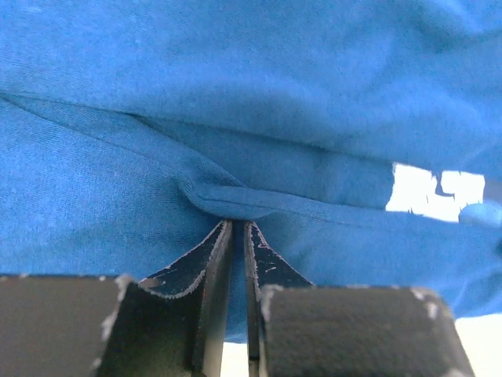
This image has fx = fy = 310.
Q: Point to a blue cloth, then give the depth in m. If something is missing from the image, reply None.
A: (x=235, y=201), 0.14 meters
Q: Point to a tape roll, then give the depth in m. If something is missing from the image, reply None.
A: None
